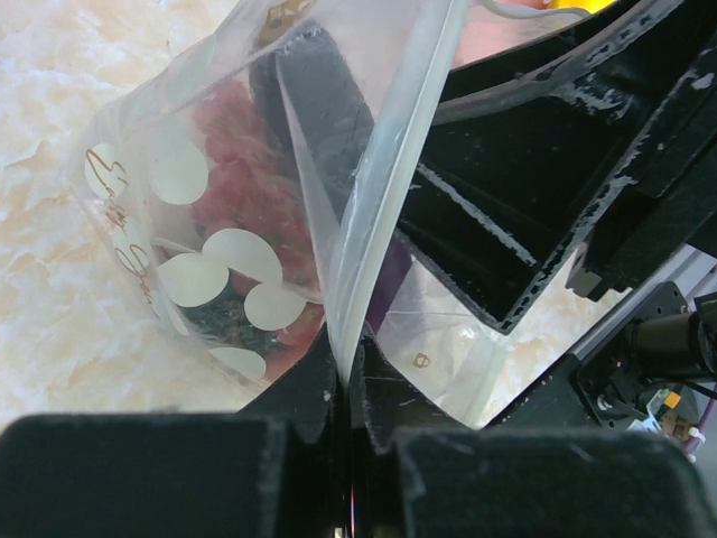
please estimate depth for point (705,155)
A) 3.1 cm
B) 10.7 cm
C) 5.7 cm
B
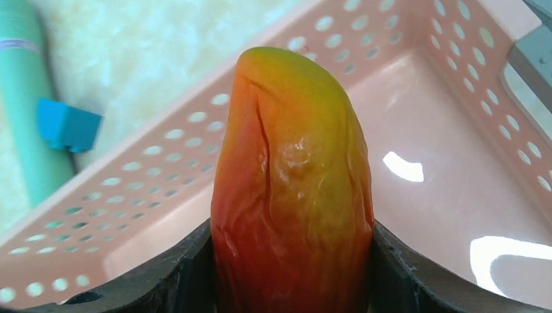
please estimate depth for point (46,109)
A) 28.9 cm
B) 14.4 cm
A
